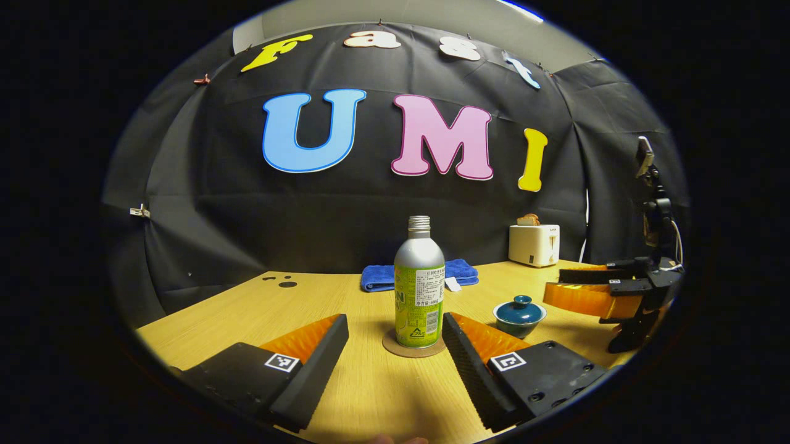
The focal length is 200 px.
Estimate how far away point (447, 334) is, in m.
0.118
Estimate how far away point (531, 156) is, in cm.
60.7
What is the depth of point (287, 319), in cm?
29.2
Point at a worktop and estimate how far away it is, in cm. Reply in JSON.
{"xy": [247, 308], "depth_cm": 29.6}
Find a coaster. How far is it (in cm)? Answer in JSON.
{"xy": [416, 352], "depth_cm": 21.7}
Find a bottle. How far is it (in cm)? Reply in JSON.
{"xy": [420, 283], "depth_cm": 22.1}
